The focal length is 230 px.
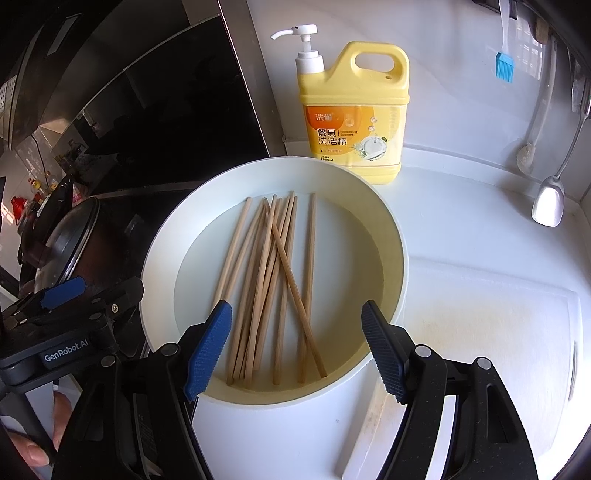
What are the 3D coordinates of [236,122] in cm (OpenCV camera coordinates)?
(-8.8, -18.8, 28.5)

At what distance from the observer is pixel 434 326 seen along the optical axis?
20.2 centimetres

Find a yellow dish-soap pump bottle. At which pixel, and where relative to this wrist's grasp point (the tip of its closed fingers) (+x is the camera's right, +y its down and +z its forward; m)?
[355,115], offset (0.069, -0.201, 0.102)

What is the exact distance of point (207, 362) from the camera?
7.9cm

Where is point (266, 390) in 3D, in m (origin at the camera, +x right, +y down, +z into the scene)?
(-0.029, 0.133, 0.189)

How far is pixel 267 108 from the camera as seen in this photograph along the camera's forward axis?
0.983 ft

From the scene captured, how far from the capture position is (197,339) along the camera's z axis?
0.08 metres

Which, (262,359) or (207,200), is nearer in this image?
(262,359)

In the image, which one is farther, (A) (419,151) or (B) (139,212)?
(B) (139,212)

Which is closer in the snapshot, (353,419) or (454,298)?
(353,419)

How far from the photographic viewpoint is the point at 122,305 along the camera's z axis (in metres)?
0.11

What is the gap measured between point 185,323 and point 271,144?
291mm

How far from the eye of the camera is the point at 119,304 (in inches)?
4.10

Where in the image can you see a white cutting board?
(491, 332)

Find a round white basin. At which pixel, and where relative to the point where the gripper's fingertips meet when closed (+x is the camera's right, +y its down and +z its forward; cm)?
(401, 281), offset (8.5, -1.3, 4.4)

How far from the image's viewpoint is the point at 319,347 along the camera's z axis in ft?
0.68

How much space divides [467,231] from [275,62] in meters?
0.38

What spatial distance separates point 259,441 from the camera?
0.586 ft

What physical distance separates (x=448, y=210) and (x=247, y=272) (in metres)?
0.30

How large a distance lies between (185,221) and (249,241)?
0.10m

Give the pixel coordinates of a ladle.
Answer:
[550, 199]
